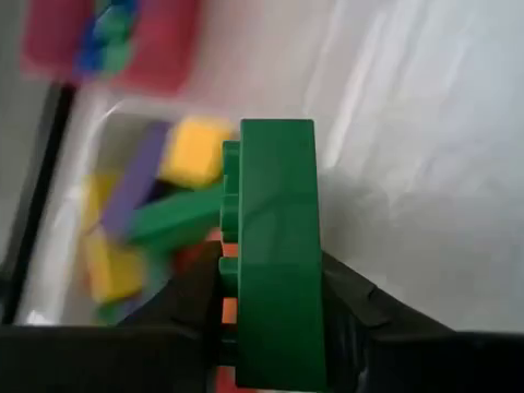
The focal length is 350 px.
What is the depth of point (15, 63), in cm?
182.4
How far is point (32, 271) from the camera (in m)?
0.372
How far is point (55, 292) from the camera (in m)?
0.352
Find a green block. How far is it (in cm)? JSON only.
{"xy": [281, 360], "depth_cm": 7.3}
